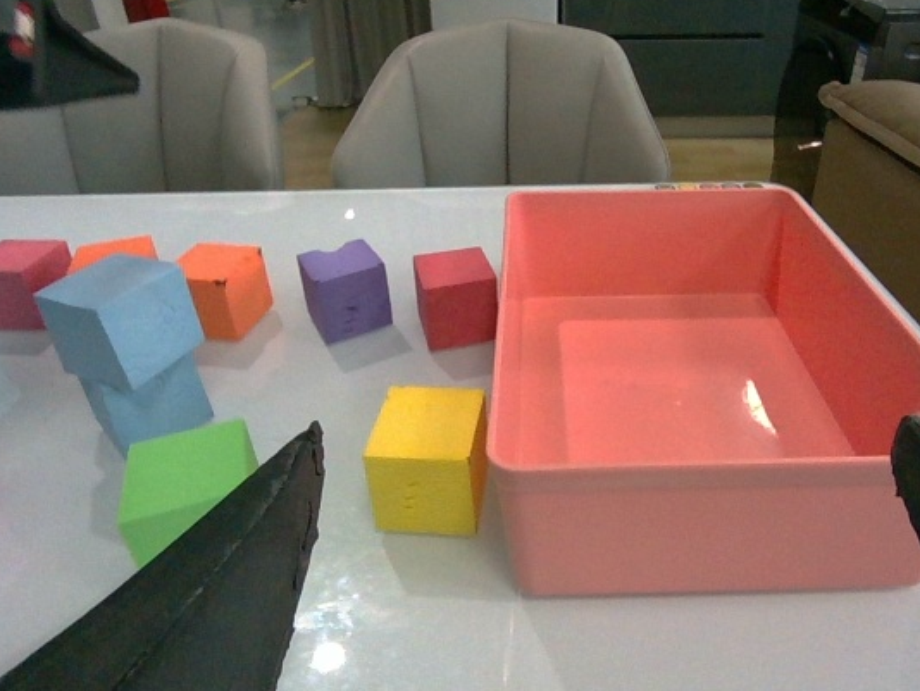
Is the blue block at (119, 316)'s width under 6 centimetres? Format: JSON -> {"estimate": false}
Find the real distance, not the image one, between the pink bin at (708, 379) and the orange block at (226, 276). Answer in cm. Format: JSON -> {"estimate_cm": 39.5}
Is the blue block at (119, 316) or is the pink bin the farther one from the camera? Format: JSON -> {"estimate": "pink bin"}
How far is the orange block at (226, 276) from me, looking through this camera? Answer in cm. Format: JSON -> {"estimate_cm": 55.9}
